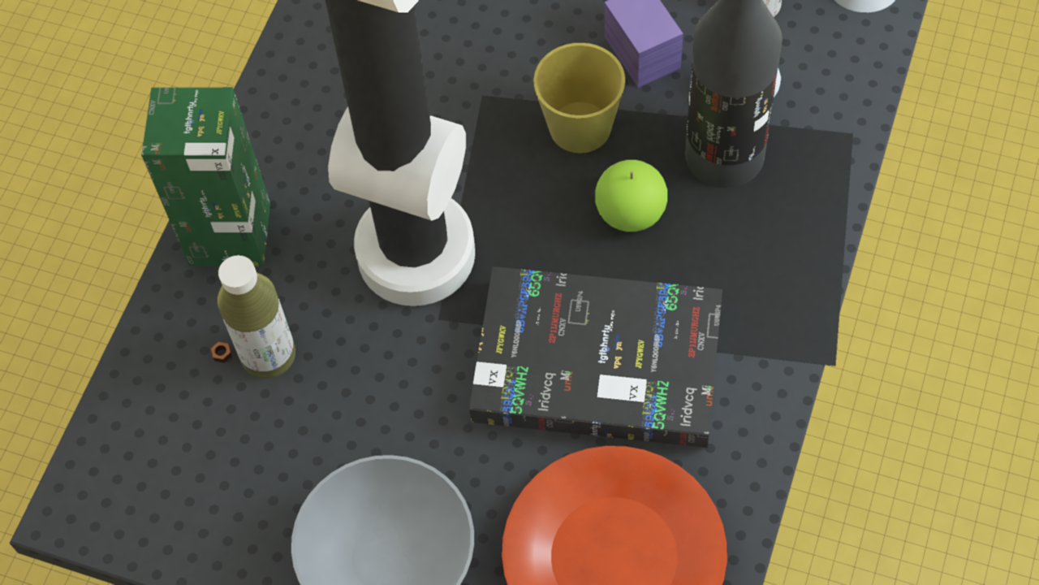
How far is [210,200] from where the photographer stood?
1.532m

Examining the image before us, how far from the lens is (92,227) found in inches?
109.01

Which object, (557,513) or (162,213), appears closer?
(557,513)

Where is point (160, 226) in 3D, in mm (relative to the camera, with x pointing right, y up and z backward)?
(-570, 105, -2764)

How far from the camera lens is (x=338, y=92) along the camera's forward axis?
1726 mm

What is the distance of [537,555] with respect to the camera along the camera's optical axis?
148.1 cm

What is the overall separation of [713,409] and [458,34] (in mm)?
479

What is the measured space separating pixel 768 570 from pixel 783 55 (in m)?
0.965

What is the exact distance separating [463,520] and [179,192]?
0.378 m

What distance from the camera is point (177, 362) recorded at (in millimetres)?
1592

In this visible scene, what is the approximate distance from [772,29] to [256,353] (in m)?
0.529

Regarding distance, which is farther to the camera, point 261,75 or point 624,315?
point 261,75

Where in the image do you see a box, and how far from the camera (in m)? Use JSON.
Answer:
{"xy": [206, 174], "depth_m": 1.494}

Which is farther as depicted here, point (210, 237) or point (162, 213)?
point (162, 213)

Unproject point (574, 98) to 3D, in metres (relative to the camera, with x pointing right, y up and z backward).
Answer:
(0.053, 0.189, -1.699)

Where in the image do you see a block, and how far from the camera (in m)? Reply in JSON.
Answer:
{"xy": [643, 38], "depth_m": 1.671}

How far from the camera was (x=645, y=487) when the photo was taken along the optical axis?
4.937ft

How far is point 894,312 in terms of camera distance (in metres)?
2.637

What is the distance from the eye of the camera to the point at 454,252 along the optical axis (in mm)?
1594
